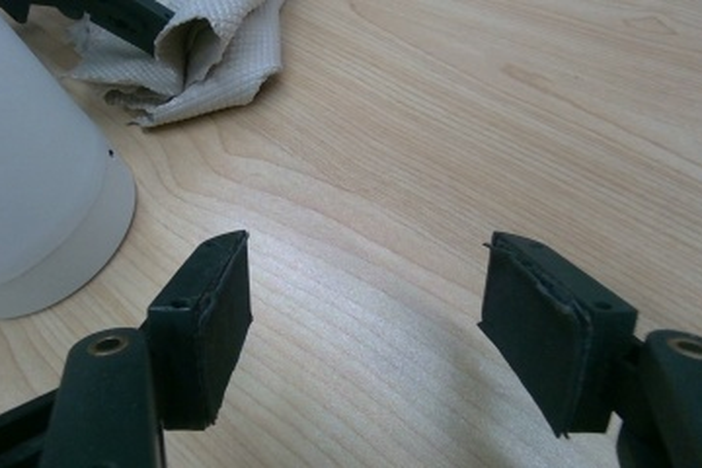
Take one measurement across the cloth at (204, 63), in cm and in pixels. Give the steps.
Real size ≈ 9.6 cm
Edges: (80, 63), (279, 63)
Size in the image = 279 - 80 = 199 px
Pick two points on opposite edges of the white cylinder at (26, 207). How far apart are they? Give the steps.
Real size ≈ 8.9 cm
Edges: (26, 47), (26, 312)
Size in the image = 312 - 47 = 265 px
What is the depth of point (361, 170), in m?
0.168
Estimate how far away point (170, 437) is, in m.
0.127
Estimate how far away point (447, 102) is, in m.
0.180
